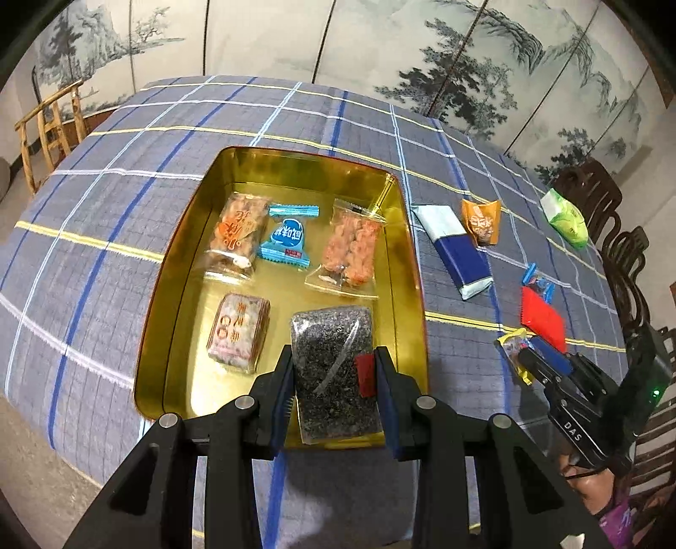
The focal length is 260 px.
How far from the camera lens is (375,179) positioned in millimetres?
246

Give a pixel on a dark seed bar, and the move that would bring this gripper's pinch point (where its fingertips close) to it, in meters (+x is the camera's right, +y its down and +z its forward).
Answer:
[334, 363], offset (-0.001, -0.004, -0.027)

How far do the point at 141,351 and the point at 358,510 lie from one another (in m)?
0.181

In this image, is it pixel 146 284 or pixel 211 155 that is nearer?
pixel 146 284

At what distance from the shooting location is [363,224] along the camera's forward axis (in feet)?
0.772

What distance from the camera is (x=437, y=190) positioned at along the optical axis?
0.333m

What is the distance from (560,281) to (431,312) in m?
0.322

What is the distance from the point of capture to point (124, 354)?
0.149 metres

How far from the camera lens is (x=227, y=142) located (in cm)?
28.4

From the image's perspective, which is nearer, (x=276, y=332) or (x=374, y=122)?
(x=276, y=332)

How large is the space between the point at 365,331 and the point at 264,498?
14.3cm

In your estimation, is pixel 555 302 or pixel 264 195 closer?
pixel 264 195

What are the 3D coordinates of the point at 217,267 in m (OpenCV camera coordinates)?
(-0.095, -0.016, 0.192)

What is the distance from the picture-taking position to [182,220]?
158 mm

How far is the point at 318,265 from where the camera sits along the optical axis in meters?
0.226

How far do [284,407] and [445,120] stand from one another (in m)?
1.208

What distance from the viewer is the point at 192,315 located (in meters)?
0.178

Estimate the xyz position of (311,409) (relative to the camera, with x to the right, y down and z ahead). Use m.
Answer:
(-0.010, 0.050, 0.099)
